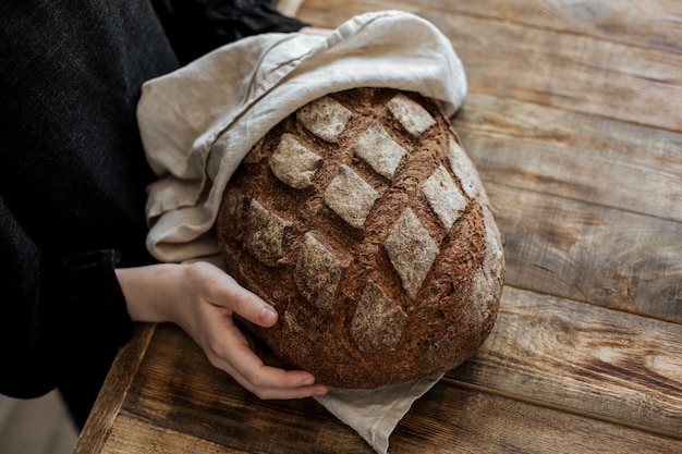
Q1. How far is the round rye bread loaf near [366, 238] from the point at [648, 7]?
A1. roughly 22.3 inches

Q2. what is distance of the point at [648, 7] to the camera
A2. roughly 50.2 inches

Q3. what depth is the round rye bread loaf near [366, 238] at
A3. roughly 36.3 inches

